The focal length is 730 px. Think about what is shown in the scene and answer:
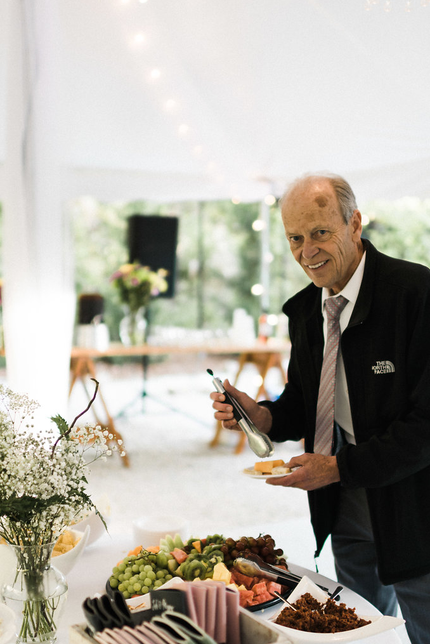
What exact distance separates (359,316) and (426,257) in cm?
1148

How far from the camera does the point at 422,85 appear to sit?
3828 mm

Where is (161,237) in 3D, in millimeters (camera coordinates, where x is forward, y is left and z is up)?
(9742, 708, 1105)

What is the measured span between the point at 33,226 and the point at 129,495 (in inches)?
92.0

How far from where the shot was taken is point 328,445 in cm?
169

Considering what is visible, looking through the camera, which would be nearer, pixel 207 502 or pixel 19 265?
pixel 19 265

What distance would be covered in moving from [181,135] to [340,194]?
406 centimetres

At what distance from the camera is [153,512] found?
4274 mm

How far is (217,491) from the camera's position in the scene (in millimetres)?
4748

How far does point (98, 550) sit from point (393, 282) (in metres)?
0.94

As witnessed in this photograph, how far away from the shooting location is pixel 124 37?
4.27 meters

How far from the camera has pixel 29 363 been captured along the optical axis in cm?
296

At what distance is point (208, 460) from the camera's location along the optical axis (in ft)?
18.3

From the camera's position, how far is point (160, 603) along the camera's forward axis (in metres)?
1.03

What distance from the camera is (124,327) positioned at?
6507mm

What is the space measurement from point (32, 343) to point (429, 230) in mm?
10644

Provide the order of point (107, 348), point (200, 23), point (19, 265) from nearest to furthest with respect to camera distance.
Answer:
point (19, 265), point (200, 23), point (107, 348)

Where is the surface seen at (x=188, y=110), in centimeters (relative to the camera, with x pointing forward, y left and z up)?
(506, 18, 143)

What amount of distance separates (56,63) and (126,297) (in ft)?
12.4

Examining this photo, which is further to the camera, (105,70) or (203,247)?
(203,247)

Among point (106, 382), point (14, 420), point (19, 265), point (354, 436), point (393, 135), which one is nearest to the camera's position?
point (14, 420)

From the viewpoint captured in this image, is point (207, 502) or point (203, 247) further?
point (203, 247)

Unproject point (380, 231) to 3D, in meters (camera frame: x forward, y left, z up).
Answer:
(12.62, -2.84, 1.53)
